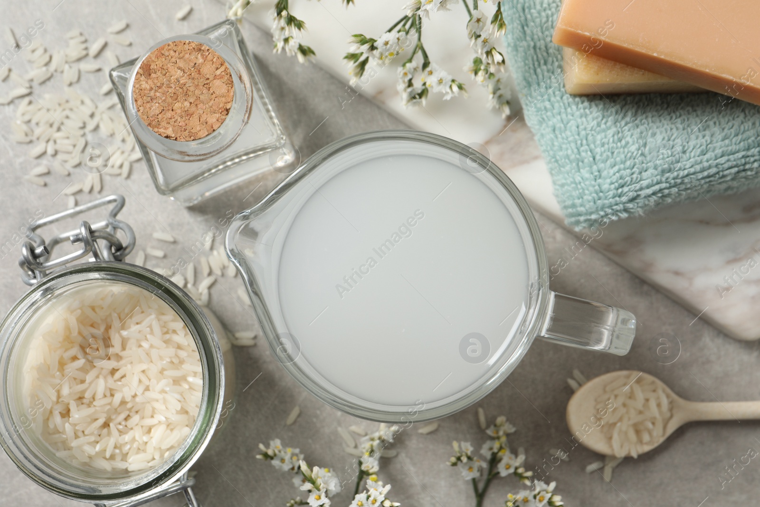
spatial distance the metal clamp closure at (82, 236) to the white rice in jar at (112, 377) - 5.4 cm.
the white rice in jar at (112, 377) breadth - 7.2 cm.
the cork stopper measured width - 3.8 cm.
